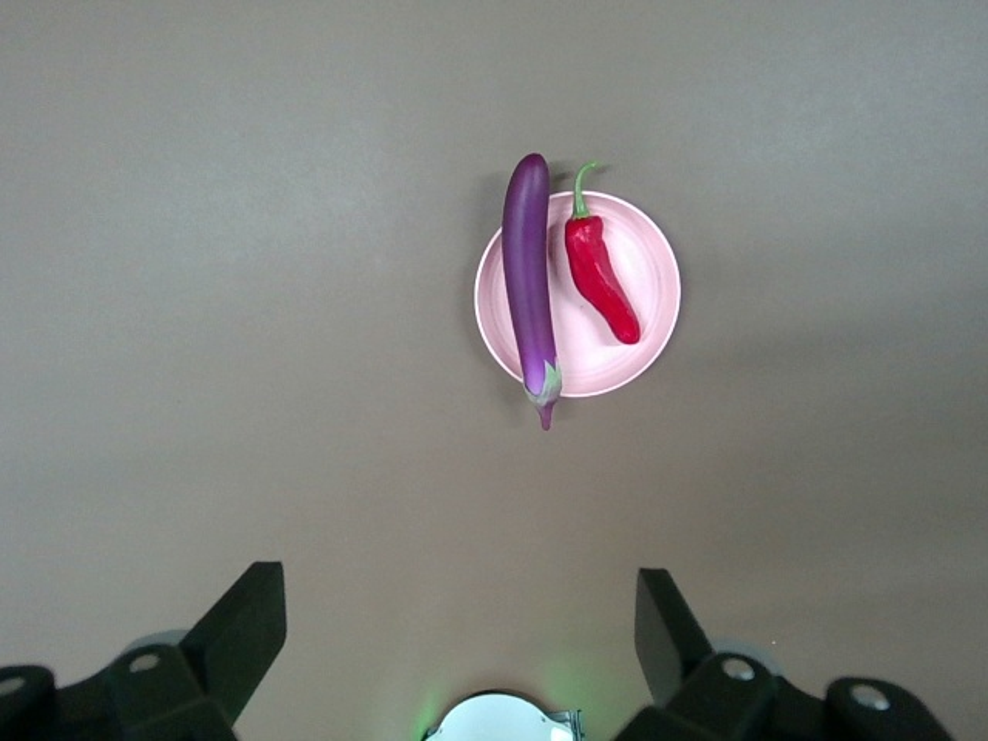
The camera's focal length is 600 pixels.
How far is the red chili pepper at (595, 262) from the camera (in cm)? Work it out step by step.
Actual span ≈ 15.2 cm
Opposite edges: (574, 180), (614, 336)
Apparent span = sqrt((614 - 574)^2 + (336 - 180)^2) = 161 px
Distance = focal length * actual span / apparent span = 600 * 15.2 / 161 = 56.6 cm
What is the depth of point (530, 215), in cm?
52.2
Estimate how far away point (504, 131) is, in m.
0.567
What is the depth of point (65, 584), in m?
0.689
